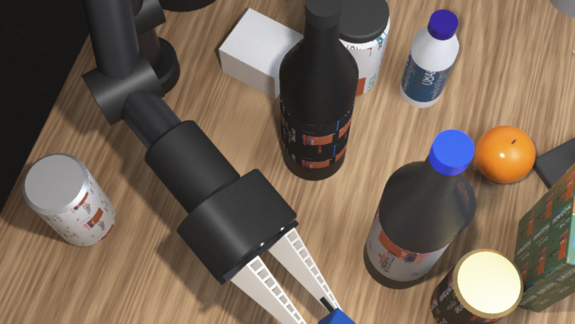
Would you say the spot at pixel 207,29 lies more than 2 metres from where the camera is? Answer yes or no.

no

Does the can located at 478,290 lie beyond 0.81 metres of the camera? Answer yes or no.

no

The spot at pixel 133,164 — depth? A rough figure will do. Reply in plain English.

The depth of the spot at pixel 133,164 is 0.83 metres.

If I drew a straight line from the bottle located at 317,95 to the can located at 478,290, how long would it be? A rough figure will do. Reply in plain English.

The bottle located at 317,95 and the can located at 478,290 are 0.23 metres apart.

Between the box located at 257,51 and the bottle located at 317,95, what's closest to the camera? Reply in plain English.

Comparing the box located at 257,51 with the bottle located at 317,95, the nearer to the camera is the bottle.

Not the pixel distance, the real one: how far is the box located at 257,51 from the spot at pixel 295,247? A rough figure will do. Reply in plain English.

Between the box located at 257,51 and the spot at pixel 295,247, the distance is 0.26 metres.

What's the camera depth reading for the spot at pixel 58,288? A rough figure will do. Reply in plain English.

The distance between the lens and the spot at pixel 58,288 is 0.77 metres.

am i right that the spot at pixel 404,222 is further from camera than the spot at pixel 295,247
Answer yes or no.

no

